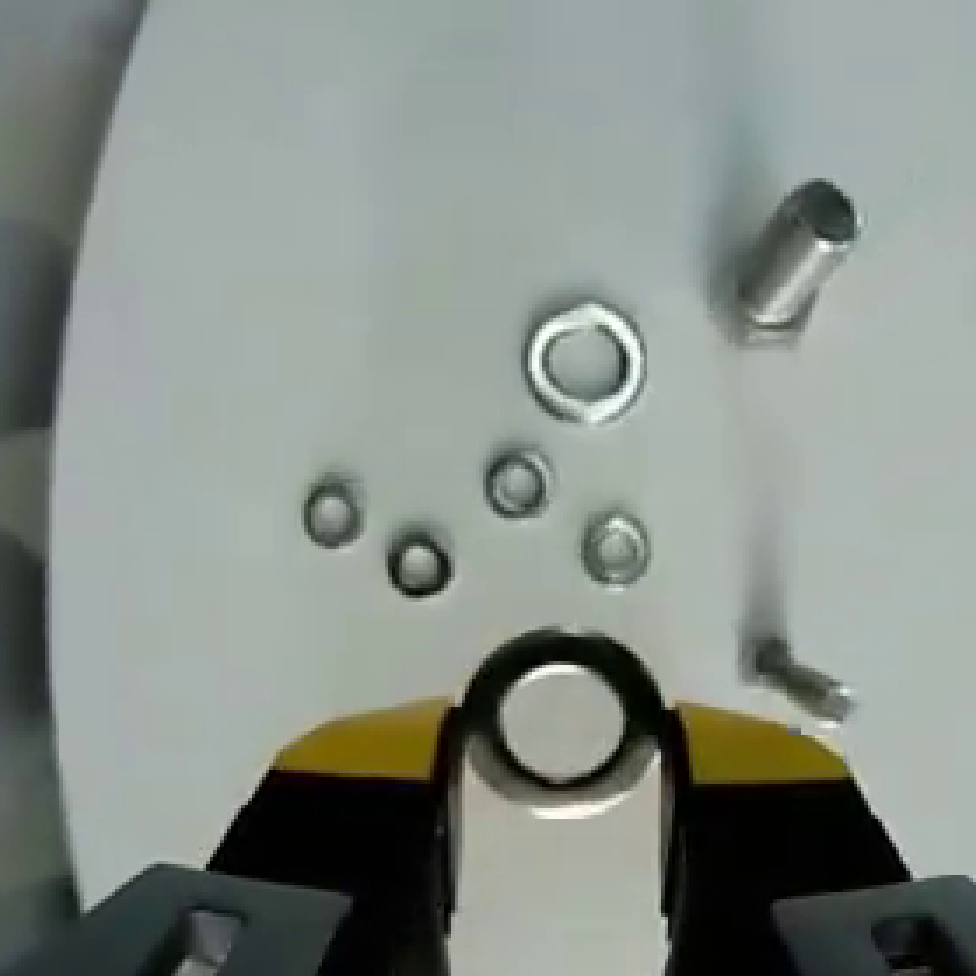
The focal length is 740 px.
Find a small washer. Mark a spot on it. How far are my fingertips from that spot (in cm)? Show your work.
Where the fingertips would meet: at (554, 728), depth ≈ 12.5 cm
Small washer: at (582, 320), depth ≈ 21.9 cm
Ahead = object depth - fingertip depth = 21.9 - 12.5 = 9.4 cm
Right of the fingertips ≈ 1.1 cm
Down from the fingertips ≈ -8.2 cm
Distance = √(ahead² + right² + down²) = √(9.4² + 1.1² + (-8.2)²) = 12.5 cm
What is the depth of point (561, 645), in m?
0.123
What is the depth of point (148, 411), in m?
0.221
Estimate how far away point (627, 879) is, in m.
0.186
